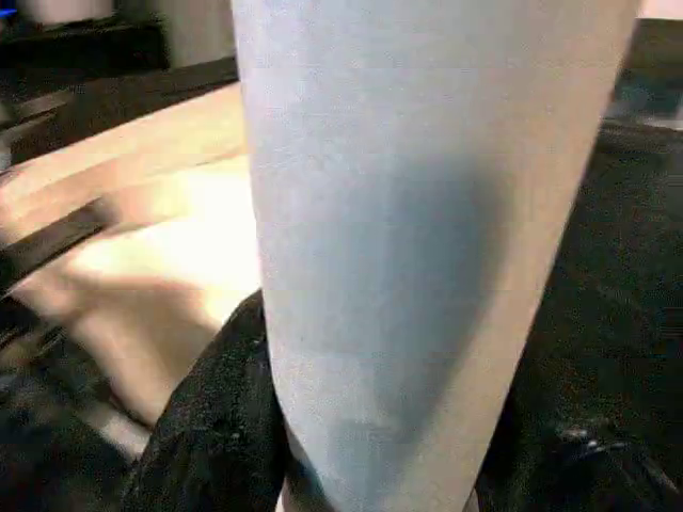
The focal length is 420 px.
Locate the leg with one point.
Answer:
(427, 236)

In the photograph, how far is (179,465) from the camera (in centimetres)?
5.5

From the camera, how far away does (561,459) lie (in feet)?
0.203

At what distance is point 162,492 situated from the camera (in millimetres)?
53

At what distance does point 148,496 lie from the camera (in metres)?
0.053
